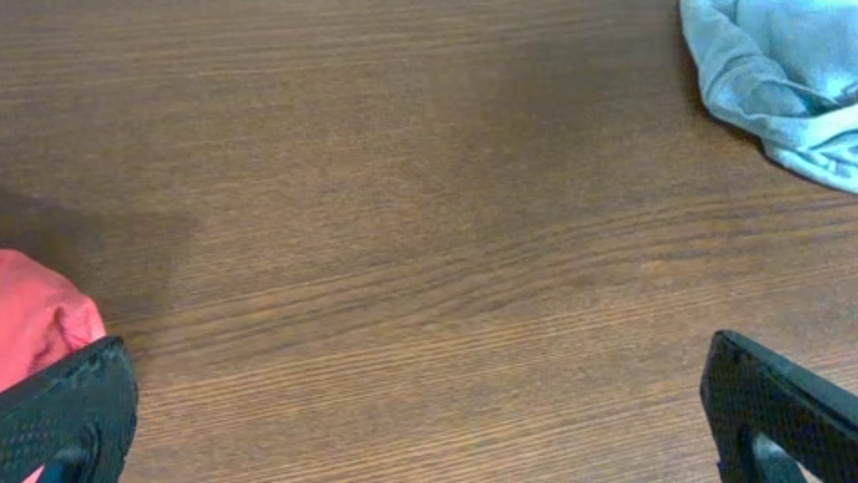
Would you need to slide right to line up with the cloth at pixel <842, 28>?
yes
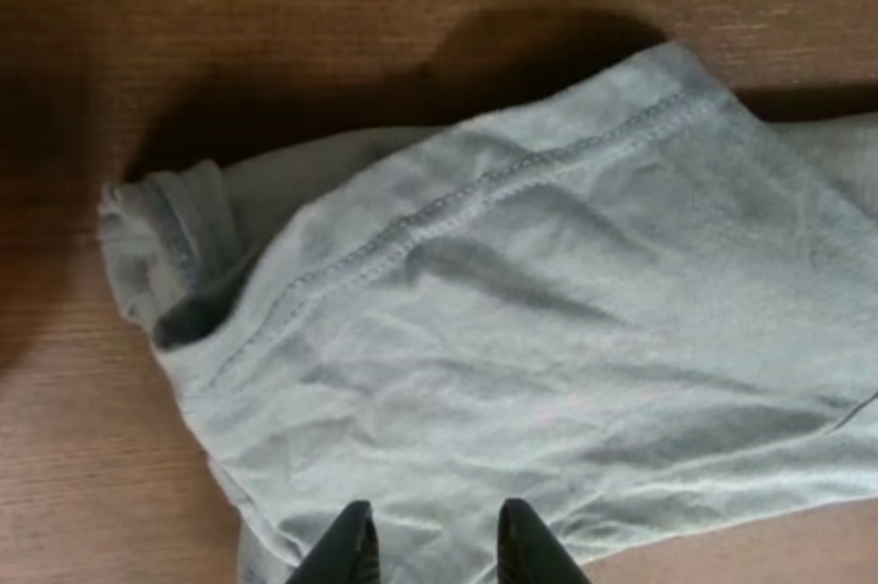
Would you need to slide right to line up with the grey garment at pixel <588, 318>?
yes
